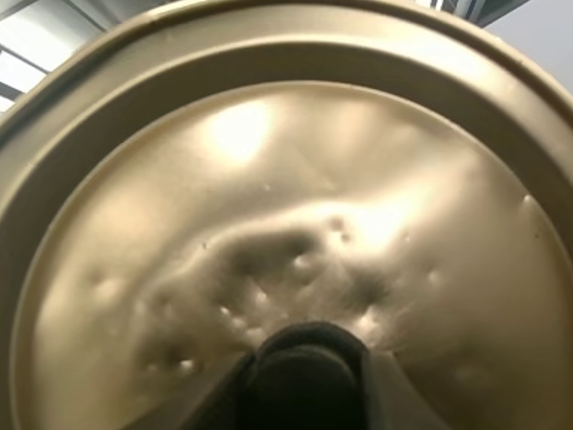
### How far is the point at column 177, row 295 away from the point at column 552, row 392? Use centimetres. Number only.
9.0

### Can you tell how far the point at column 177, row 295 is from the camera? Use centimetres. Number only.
13.4

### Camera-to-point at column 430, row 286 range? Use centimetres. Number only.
13.1

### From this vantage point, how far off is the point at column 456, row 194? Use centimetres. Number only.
13.3

